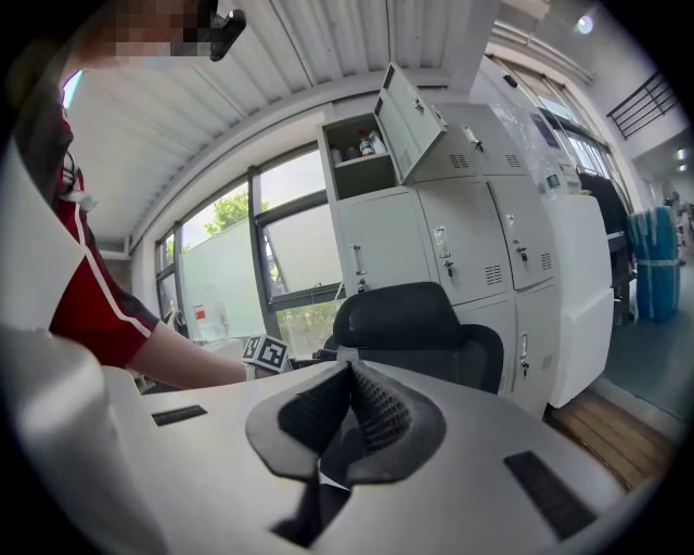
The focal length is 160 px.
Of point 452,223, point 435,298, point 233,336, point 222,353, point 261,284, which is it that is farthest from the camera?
point 233,336

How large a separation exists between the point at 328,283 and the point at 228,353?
3.314ft

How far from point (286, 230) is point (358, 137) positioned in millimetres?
1066

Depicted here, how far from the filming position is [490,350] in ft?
0.986

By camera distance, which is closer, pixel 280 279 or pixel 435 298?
pixel 435 298

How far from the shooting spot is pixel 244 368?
0.898ft

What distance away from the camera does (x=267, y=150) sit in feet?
4.373

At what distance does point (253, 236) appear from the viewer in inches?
56.52

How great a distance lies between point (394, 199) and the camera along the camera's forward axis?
53.7 cm

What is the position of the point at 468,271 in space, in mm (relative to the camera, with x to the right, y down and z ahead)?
(411, -33, 488)

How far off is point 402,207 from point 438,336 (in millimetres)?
430

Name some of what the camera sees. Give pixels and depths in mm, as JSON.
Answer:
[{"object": "chair", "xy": [407, 325], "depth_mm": 404}]

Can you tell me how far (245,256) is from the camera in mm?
1526

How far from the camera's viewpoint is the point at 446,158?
1.623 feet

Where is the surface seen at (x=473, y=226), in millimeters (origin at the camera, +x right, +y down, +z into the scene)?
(439, -194, 482)

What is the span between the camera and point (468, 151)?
1.551 ft

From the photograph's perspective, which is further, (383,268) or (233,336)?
(233,336)

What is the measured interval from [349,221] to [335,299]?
0.895m
